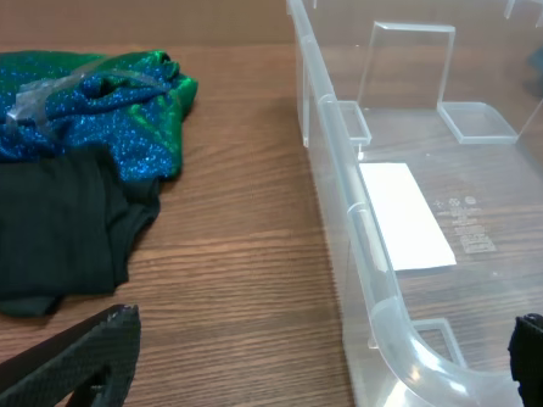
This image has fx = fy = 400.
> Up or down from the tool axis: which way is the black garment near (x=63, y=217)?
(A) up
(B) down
B
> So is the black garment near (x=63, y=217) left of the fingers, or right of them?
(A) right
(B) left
B
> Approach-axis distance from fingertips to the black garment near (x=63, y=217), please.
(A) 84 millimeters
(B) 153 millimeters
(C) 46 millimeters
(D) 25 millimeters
B
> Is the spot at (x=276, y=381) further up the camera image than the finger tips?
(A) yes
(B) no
B
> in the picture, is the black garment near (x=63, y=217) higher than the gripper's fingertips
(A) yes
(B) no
A
